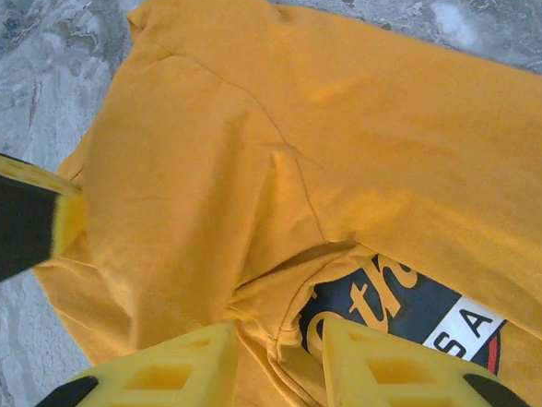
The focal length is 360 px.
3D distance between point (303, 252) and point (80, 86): 0.27 metres
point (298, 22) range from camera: 0.20 metres
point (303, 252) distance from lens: 0.17 metres
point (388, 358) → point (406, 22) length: 0.18 metres
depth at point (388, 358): 0.07 metres
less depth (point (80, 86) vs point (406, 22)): point (406, 22)
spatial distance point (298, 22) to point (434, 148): 0.11 metres
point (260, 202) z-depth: 0.17 metres
